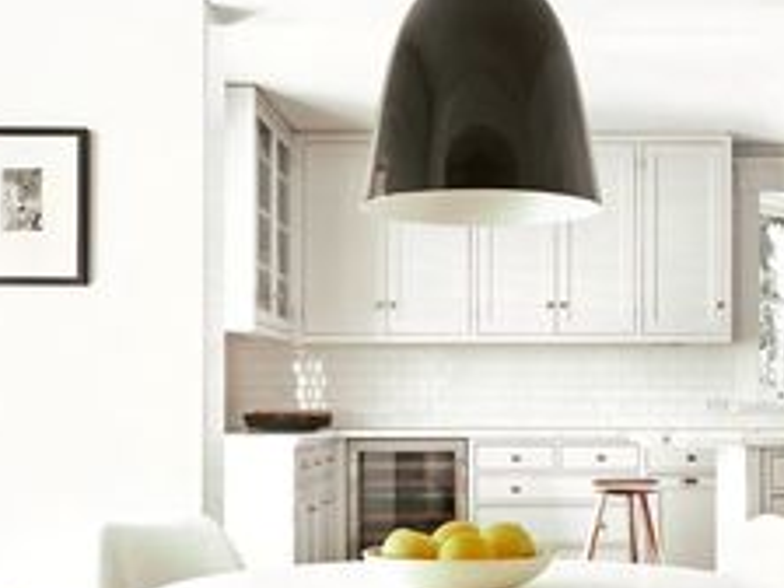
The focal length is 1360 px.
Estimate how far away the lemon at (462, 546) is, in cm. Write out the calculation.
Opposite edges: (438, 548), (487, 546)
Actual size ≈ 8.3 cm
Apparent size = √((487 − 438)² + (548 − 546)²) = 49 px
Depth = focal length × actual size / apparent size = 1360 × 8.3 / 49 = 230.4 cm
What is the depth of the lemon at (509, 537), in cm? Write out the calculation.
Opposite edges: (484, 540), (534, 540)
Actual size ≈ 8.5 cm
Apparent size = 534 − 484 = 50 px
Depth = focal length × actual size / apparent size = 1360 × 8.5 / 50 = 231.2 cm
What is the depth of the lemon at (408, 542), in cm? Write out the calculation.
Opposite edges: (380, 547), (437, 550)
Actual size ≈ 10.0 cm
Apparent size = √((437 − 380)² + (550 − 547)²) = 57 px
Depth = focal length × actual size / apparent size = 1360 × 10.0 / 57 = 238.6 cm
